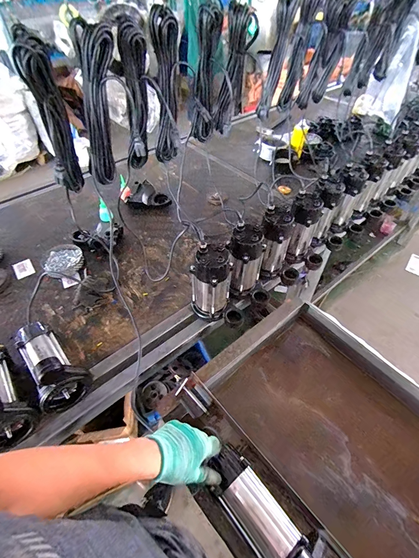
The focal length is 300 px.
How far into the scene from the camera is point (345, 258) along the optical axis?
2186 millimetres

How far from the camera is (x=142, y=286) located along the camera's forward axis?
974 mm

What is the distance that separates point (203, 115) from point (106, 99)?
0.309 metres

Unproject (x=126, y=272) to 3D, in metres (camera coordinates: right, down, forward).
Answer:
(-0.282, -0.022, 1.003)

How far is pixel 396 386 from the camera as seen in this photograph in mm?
867

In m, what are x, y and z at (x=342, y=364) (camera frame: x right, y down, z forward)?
(0.424, 0.273, 0.942)

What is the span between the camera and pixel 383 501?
67.8 centimetres

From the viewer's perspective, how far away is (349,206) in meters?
1.082

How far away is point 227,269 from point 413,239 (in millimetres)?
2053

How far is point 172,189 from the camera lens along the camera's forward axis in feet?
4.064

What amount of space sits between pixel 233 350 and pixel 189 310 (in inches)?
7.17

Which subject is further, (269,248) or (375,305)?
(375,305)

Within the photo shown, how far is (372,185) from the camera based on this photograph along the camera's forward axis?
3.532 ft

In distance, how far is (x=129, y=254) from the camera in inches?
41.33

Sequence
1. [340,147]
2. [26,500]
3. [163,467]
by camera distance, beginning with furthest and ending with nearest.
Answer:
[340,147]
[163,467]
[26,500]

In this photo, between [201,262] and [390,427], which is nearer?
[201,262]

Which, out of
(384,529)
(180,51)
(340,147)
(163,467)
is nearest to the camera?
(163,467)

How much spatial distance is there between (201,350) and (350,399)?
74.9 cm

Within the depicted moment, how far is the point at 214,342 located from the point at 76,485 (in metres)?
1.126

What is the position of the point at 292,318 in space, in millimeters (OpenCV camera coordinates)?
(265, 127, 949)

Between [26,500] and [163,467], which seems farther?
[163,467]

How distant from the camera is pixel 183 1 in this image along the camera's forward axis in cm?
68.9
